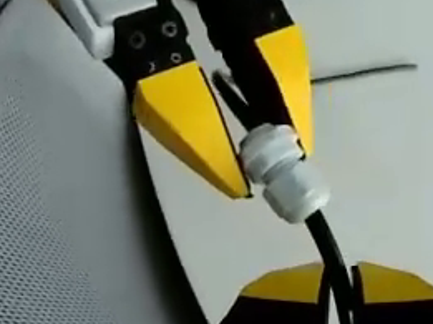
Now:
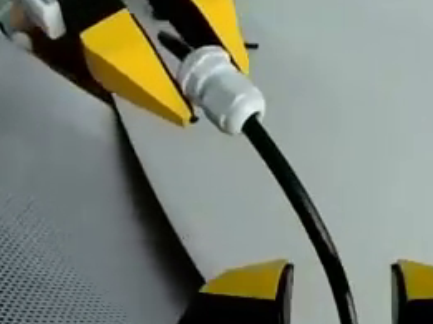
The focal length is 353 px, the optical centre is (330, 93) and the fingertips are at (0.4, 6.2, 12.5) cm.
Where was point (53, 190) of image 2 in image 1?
[58, 170]
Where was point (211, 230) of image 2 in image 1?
[200, 235]
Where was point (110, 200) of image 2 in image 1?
[111, 187]
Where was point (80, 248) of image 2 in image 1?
[77, 237]
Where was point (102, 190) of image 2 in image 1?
[104, 174]
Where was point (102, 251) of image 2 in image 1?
[97, 242]
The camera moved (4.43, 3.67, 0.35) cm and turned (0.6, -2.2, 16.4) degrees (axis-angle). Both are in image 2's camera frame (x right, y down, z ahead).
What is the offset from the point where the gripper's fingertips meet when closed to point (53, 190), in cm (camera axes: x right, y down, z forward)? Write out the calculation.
In image 1: (58, 170)
Lens distortion: too large to triangulate
Depth by eye ≈ 20.1 cm
Right of the camera ≈ -21.2 cm
Down from the camera ≈ 7.4 cm
Offset = (right, down, depth) − fingertips = (-21.2, 7.4, 20.1) − (0.4, 6.2, 12.5) = (-21.6, 1.2, 7.6) cm
Between the fingers? no
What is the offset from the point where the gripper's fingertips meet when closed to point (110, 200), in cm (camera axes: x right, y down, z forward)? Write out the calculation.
In image 1: (111, 187)
Lens distortion: too large to triangulate
Depth by eye ≈ 25.4 cm
Right of the camera ≈ -19.2 cm
Down from the camera ≈ 9.3 cm
Offset = (right, down, depth) − fingertips = (-19.2, 9.3, 25.4) − (0.4, 6.2, 12.5) = (-19.6, 3.1, 12.9) cm
Between the fingers? no
